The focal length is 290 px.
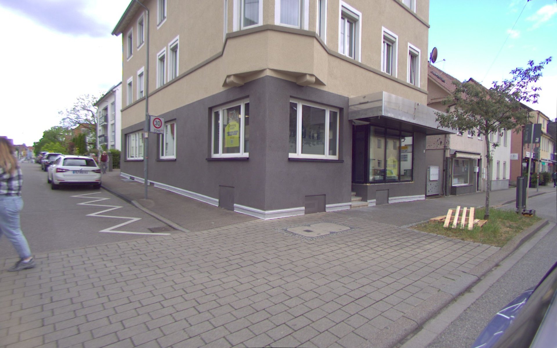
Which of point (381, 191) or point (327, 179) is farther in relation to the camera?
point (381, 191)

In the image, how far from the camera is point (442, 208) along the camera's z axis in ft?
33.9

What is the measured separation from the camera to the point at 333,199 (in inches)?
360

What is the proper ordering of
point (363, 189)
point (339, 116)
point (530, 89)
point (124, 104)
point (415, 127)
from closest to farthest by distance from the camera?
1. point (530, 89)
2. point (339, 116)
3. point (363, 189)
4. point (415, 127)
5. point (124, 104)

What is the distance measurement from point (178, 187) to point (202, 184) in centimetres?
215

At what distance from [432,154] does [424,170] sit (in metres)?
3.38

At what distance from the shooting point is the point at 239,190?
8347 millimetres

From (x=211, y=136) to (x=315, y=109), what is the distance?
3.91 m

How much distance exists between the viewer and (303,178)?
8280 mm

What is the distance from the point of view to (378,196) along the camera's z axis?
1096 cm

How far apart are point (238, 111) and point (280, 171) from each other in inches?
98.9

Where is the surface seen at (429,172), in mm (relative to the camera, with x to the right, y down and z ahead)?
(7922, 69, 14728)

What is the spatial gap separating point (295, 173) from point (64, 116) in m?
60.0

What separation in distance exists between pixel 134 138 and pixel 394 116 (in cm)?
1500

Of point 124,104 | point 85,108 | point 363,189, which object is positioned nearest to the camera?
point 363,189

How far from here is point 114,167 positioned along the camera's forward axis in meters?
25.5

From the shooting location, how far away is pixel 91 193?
11645 millimetres

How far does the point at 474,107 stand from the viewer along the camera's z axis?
8.23 meters

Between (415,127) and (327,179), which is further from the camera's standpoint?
(415,127)

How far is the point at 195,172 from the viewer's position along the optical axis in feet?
35.0

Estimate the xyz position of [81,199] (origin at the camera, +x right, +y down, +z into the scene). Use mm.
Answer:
(-6755, 974, 10038)

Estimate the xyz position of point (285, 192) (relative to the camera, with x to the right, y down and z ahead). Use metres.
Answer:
(0.28, 0.57, 7.83)

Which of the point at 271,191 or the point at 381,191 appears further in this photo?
the point at 381,191
